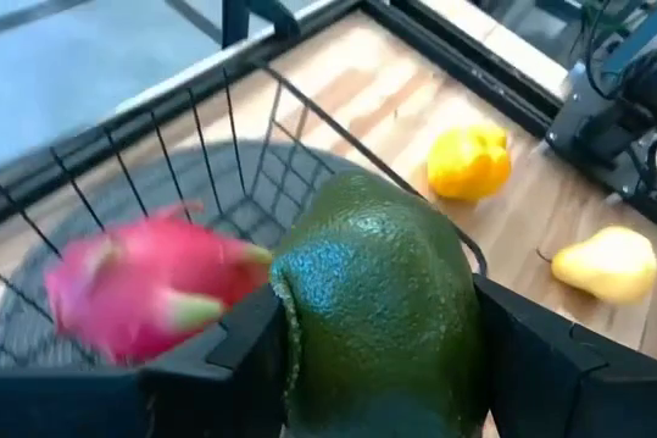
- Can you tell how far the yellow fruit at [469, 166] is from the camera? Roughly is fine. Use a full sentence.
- Seen from the camera, the yellow fruit at [469, 166] lies at a depth of 0.38 m.
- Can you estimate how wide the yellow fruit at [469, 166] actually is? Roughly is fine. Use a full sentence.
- The width of the yellow fruit at [469, 166] is 0.08 m.
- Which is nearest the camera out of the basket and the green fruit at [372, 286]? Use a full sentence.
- Looking at the basket and the green fruit at [372, 286], the camera sits closer to the green fruit.
